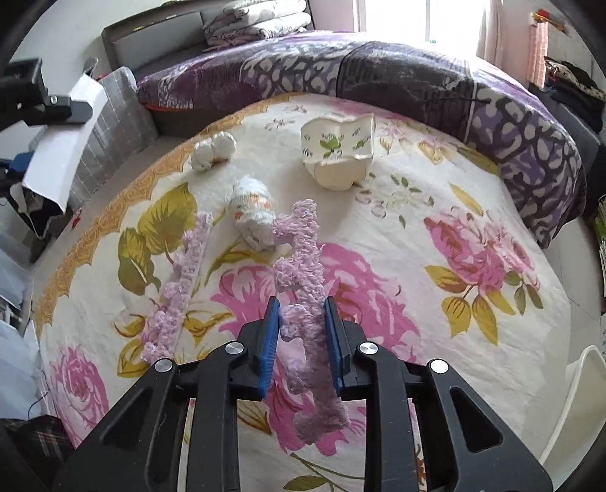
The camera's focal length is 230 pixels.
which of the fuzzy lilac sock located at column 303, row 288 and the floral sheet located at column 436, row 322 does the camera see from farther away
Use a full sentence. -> Of the pair the fuzzy lilac sock located at column 303, row 288 and the floral sheet located at column 436, row 322, the one farther out is the floral sheet.
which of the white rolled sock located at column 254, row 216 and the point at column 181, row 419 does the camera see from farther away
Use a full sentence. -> Of the pair the white rolled sock located at column 254, row 216 and the point at column 181, row 419, the one farther out is the white rolled sock located at column 254, row 216.
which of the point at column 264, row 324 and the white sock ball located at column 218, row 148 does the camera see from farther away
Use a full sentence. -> Of the pair the point at column 264, row 324 and the white sock ball located at column 218, row 148, the one farther out is the white sock ball located at column 218, row 148.
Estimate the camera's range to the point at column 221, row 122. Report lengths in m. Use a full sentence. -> The estimated depth of the point at column 221, row 122 from the camera is 0.356m.
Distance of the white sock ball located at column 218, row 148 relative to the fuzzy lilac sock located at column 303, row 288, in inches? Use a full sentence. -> As the crow flies, the fuzzy lilac sock located at column 303, row 288 to the white sock ball located at column 218, row 148 is 9.0in.
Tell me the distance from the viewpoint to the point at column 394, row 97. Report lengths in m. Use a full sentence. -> The point at column 394, row 97 is at a depth of 0.336m.
